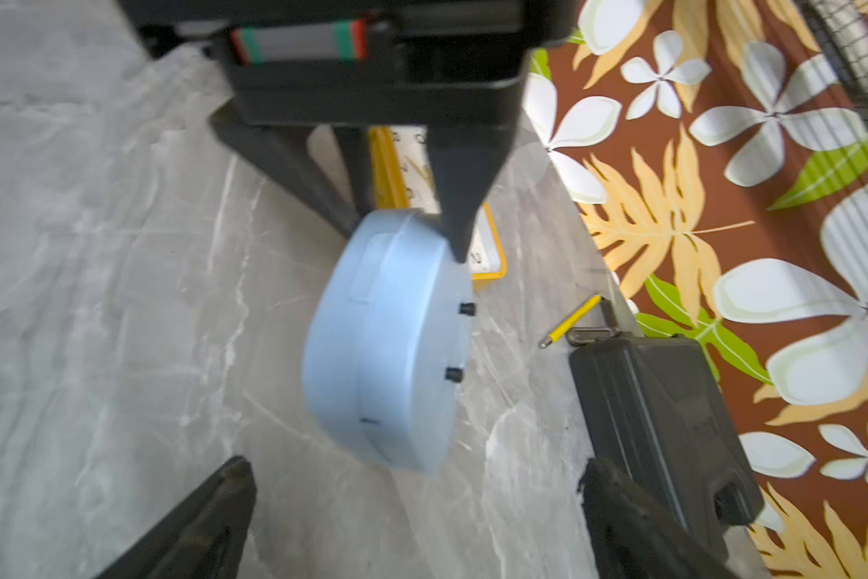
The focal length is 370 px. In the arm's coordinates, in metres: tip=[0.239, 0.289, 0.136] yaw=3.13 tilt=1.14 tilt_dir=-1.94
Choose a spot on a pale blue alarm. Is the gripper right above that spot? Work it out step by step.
Pale blue alarm: pixel (387, 338)
Where the gripper would land: (262, 494)
Offset right in the image ~ -0.008 m, after correcting for the viewing angle (in raw pixels, the point is right of the landing spot)
Offset up in the image ~ 0.035 m
Image right, in the arm's axes = (cos(yaw), sin(yaw)) = (cos(3.13), sin(3.13)) = (-1.000, 0.012)
Image up, in the arm's axes = (-sin(yaw), cos(yaw)) = (-0.012, -1.000)
Move = offset right * image right + offset up * image up = -0.008 * (-1.000, 0.012) + 0.035 * (-0.012, -1.000) = (0.008, -0.035) m
New position = tip + move = (0.239, 0.289) + (0.008, -0.035) = (0.247, 0.254) m
Length of the move = sqrt(0.008**2 + (-0.035)**2) = 0.036 m
Lined up (within 0.02 m)? 0.036 >= 0.02, so no
